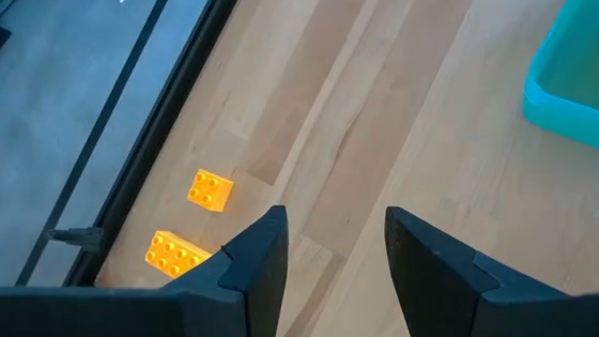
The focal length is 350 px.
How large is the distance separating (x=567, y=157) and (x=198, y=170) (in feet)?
1.02

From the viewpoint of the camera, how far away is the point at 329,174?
31.5 centimetres

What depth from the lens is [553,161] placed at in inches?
10.00

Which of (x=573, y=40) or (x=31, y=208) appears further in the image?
(x=31, y=208)

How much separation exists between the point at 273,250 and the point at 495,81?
0.28 metres

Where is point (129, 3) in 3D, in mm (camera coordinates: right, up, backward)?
(-834, 810, -1692)

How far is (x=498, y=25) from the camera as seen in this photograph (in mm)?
290

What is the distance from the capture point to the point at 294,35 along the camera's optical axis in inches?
14.25

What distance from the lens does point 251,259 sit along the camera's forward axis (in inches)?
2.83

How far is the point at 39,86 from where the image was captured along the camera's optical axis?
1.81 meters

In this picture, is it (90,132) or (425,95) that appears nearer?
(425,95)

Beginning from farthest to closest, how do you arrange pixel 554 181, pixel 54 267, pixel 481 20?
1. pixel 54 267
2. pixel 481 20
3. pixel 554 181

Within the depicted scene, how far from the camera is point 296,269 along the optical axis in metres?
0.31

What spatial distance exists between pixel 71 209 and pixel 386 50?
1676 millimetres

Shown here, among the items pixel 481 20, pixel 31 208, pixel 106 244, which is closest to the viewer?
pixel 481 20

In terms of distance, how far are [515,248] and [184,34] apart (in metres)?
1.59

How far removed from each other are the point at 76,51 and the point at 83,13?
219 mm

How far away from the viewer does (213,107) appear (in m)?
0.38

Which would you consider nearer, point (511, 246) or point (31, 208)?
point (511, 246)

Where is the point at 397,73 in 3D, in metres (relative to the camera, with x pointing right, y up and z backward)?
(0.089, 0.087, -0.313)

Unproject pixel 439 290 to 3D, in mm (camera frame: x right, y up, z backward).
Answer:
(29, -25, -70)

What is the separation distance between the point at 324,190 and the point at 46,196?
1.78 meters

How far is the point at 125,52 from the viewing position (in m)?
1.63
